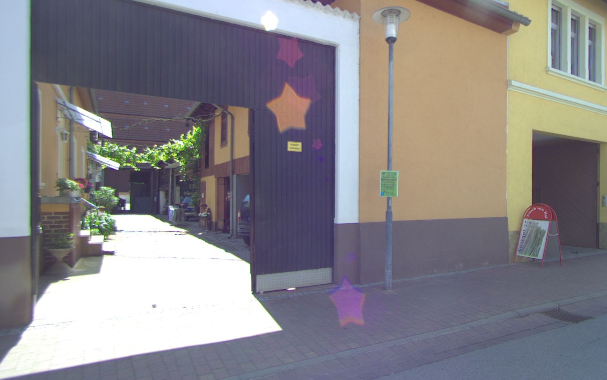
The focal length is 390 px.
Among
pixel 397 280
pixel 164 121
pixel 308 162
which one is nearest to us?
pixel 164 121

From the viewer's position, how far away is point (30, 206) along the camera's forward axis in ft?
16.1

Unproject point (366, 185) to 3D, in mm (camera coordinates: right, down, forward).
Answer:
(1129, -79, 6820)

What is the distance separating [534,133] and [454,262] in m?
4.33

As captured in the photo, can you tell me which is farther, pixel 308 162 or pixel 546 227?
pixel 546 227

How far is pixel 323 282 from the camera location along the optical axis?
6.52 meters

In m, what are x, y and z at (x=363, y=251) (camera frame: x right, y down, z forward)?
(1.06, 1.04, 6.70)

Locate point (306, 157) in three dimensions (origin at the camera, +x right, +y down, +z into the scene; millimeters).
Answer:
(56, -512, 6441)

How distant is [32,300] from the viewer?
16.0 ft

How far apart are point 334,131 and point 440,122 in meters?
2.64

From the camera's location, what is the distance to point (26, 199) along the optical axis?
4844mm

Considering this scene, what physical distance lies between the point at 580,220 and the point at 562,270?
454cm

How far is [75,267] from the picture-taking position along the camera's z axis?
878cm

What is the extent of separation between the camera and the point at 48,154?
362 inches

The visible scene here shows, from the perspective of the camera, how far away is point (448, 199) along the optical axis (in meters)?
7.90

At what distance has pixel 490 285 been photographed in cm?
762

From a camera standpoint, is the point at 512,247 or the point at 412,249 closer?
the point at 412,249

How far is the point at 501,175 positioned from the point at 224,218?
11.4 meters

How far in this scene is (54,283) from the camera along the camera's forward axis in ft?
24.4

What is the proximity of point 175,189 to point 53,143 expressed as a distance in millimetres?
20284

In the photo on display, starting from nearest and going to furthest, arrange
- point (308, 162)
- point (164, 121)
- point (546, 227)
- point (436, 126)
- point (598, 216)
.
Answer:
1. point (164, 121)
2. point (308, 162)
3. point (436, 126)
4. point (546, 227)
5. point (598, 216)

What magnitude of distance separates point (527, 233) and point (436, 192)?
3.08 metres

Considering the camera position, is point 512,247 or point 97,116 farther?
point 512,247
